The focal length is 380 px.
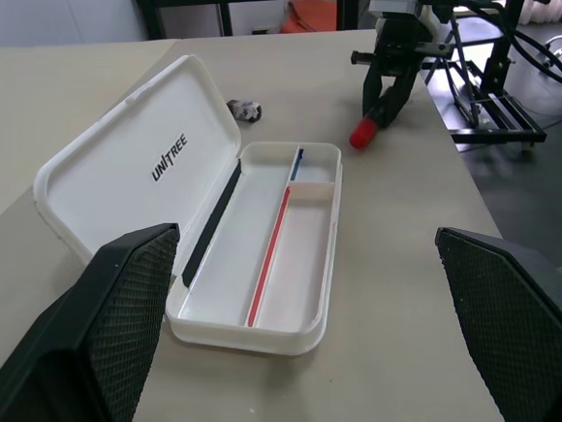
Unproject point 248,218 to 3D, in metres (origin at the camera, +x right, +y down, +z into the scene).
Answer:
(-0.025, 0.006, 0.288)

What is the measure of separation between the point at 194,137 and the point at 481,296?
251 mm

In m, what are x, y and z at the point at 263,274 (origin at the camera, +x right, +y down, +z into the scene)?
(-0.011, 0.039, 0.239)

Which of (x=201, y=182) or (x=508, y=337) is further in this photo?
(x=201, y=182)

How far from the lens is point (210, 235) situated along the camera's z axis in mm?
272

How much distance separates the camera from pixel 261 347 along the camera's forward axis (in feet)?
0.653

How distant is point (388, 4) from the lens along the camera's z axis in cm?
34.6

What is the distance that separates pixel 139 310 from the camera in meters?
0.076

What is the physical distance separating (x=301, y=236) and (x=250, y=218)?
4.5 cm

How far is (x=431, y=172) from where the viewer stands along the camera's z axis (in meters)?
0.325

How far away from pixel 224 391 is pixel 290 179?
170mm

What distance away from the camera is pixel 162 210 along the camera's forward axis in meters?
0.246

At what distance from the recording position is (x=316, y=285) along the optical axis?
232mm

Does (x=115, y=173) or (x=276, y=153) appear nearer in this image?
(x=115, y=173)

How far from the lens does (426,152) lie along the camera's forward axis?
0.350 metres

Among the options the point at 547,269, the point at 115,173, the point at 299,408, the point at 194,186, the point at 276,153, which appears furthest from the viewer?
the point at 276,153

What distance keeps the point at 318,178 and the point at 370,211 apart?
5.6cm

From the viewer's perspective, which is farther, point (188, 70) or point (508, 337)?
point (188, 70)

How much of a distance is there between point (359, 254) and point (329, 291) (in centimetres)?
3.8

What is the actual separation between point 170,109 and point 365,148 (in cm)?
18.2

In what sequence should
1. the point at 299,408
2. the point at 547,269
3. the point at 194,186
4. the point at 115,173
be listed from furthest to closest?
the point at 194,186
the point at 115,173
the point at 299,408
the point at 547,269

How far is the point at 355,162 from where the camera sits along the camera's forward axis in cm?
34.5

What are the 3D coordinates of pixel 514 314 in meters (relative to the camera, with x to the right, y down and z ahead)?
(0.043, 0.019, 0.070)
